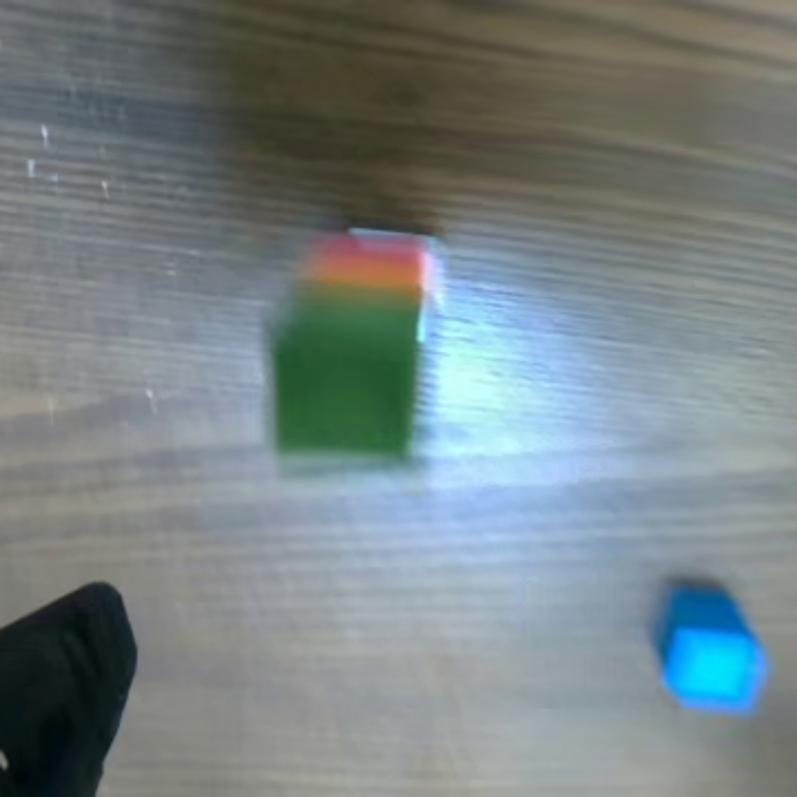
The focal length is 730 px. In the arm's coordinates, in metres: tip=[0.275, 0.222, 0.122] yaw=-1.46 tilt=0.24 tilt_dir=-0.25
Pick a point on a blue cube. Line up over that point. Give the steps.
Blue cube: at (709, 649)
Going straight down, the gripper lands at: (478, 337)
Error right in the image ~ 0.074 m
Error up in the image ~ -0.105 m
Image right, in the arm's axes = (cos(yaw), sin(yaw)) = (cos(-1.46), sin(-1.46)) = (0.111, -0.994)
Image up, in the arm's axes = (-sin(yaw), cos(yaw)) = (0.994, 0.111)
Move = error right * image right + error up * image up = 0.074 * (0.111, -0.994) + (-0.105) * (0.994, 0.111) = (-0.096, -0.085) m
New position = tip + move = (0.275, 0.222) + (-0.096, -0.085) = (0.179, 0.137) m
Length of the move = sqrt((-0.096)**2 + (-0.085)**2) = 0.128 m
Lined up already (within 0.02 m)? 0.128 >= 0.02, so no
